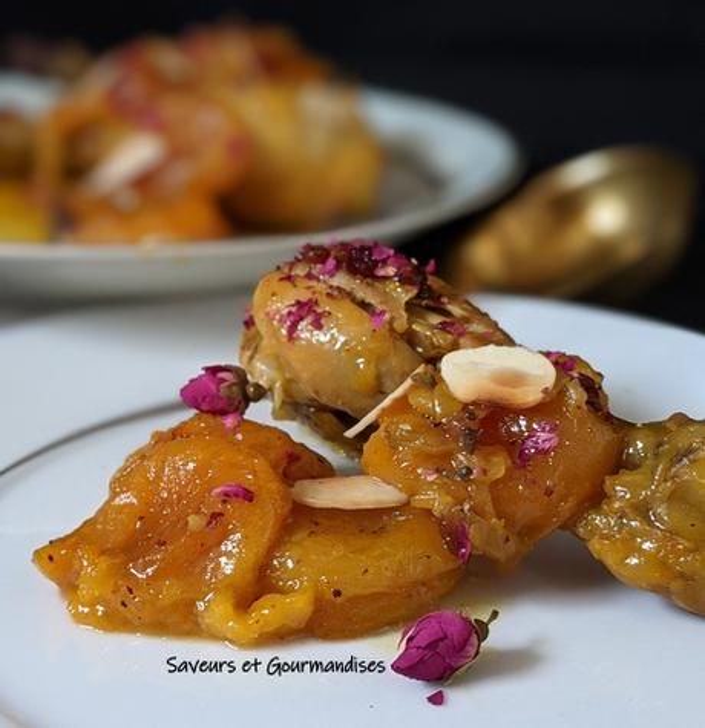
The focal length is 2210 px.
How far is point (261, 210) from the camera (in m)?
0.568
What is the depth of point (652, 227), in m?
0.524
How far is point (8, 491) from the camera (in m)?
0.361
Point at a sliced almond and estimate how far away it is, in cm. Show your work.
Position in the image: (348, 494)
Edge pixels: (291, 491), (408, 497)
Span in pixels = sqrt((408 - 291)**2 + (497 - 491)**2) = 117 px
True span ~ 1.7 cm
Distance = focal length * true span / span in pixels = 2210 * 1.7 / 117 = 32.1 cm
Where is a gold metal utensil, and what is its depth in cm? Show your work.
Position in the image: (583, 227)
Edge pixels: (445, 273), (693, 190)
Span in pixels = sqrt((693 - 445)**2 + (273 - 190)**2) = 262 px
True span ~ 6.3 cm
Distance = focal length * true span / span in pixels = 2210 * 6.3 / 262 = 53.1 cm
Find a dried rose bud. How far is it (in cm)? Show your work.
Position in the image: (440, 646)
Edge pixels: (393, 668), (497, 615)
Span in pixels = sqrt((497 - 393)**2 + (668 - 615)**2) = 117 px
True span ~ 1.6 cm
Distance = focal length * true span / span in pixels = 2210 * 1.6 / 117 = 30.2 cm
